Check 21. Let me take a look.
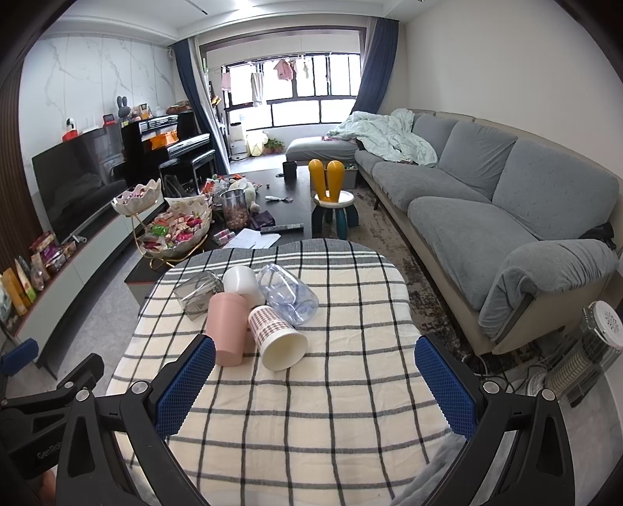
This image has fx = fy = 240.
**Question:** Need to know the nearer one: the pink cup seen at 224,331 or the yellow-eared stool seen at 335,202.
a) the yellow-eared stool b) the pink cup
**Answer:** b

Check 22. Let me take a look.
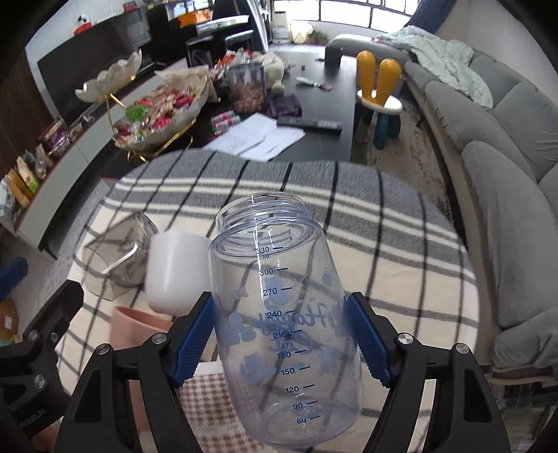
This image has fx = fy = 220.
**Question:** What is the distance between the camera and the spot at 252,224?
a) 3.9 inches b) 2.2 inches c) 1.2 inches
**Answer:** a

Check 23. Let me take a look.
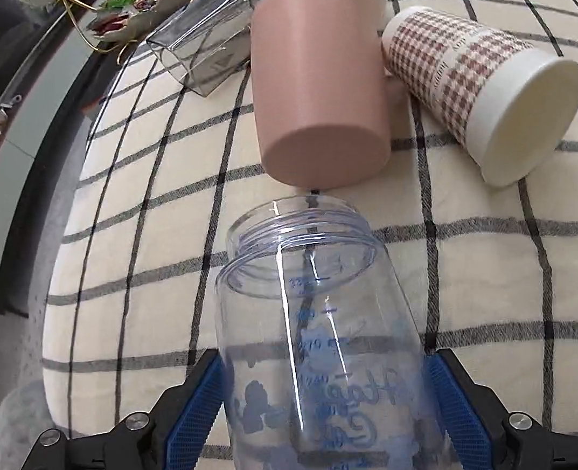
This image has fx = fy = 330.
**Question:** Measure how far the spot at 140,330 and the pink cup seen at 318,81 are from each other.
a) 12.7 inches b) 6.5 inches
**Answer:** b

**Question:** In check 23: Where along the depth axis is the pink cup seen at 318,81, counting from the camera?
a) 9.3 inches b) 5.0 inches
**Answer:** b

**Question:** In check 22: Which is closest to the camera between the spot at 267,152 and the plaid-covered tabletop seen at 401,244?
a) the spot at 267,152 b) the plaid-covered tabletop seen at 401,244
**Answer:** b

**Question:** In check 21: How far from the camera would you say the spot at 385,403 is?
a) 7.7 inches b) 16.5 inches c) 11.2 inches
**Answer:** c

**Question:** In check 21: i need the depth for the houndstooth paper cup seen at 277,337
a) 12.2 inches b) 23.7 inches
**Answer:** a

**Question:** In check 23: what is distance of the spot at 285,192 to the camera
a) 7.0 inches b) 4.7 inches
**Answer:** a

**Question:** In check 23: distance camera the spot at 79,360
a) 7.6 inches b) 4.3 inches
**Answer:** a

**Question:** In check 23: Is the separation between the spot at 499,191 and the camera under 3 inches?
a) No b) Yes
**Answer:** a

